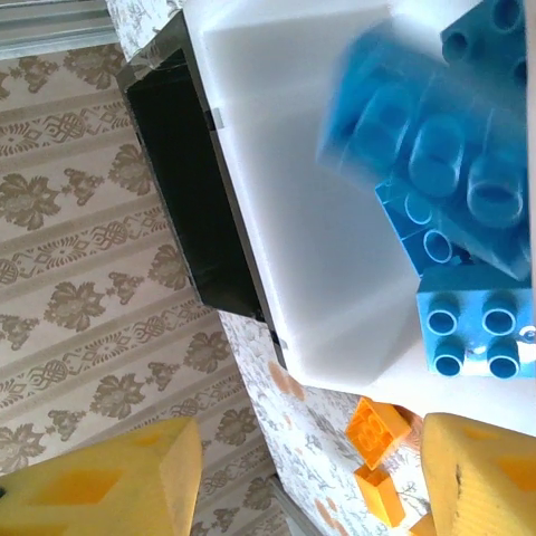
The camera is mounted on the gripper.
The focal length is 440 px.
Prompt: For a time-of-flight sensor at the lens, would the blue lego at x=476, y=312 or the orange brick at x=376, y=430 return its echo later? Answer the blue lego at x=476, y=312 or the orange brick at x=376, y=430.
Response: the orange brick

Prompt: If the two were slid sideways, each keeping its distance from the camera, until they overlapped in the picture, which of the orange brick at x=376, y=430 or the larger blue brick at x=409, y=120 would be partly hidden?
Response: the orange brick

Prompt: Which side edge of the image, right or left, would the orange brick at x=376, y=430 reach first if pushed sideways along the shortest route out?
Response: right

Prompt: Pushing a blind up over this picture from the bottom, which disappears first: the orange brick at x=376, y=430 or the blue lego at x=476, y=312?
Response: the orange brick

